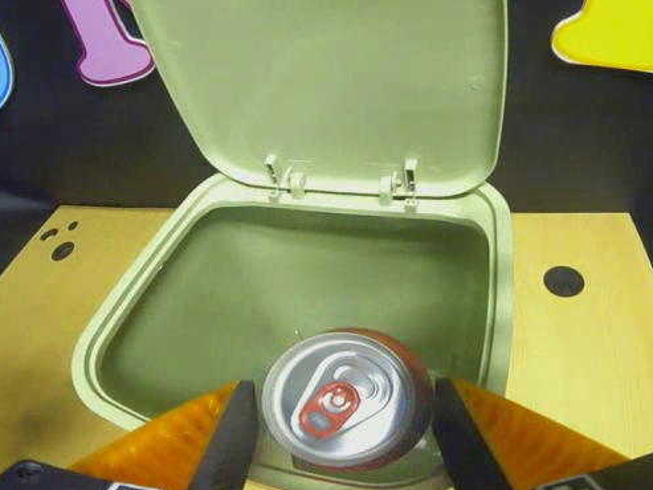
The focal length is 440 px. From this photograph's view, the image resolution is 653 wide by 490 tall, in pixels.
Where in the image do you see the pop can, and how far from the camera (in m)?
(347,401), 0.133 m

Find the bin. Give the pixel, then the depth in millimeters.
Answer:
[113,326], 193 millimeters

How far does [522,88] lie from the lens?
0.347m

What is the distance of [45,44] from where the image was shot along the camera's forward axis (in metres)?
0.371

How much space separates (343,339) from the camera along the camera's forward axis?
145 millimetres

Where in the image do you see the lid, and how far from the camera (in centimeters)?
(325, 35), 17.6 centimeters

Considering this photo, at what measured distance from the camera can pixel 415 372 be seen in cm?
14.0

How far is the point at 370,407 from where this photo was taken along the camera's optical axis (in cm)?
13.3

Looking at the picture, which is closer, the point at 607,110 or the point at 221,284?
the point at 221,284

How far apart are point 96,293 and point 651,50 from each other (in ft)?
2.609

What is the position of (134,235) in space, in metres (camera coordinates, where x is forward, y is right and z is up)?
(0.706, -0.340, 0.015)

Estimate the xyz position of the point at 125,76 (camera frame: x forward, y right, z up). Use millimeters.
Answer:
(406, -227, 209)

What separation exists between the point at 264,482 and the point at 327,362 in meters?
0.060

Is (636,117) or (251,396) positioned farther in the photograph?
(636,117)

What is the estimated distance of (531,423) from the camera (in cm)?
10.7

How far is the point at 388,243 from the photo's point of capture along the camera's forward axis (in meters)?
0.266

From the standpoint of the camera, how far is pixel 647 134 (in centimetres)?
35.6

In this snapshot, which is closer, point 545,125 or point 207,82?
point 207,82

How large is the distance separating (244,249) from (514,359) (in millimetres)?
297

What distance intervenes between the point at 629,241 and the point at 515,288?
189mm
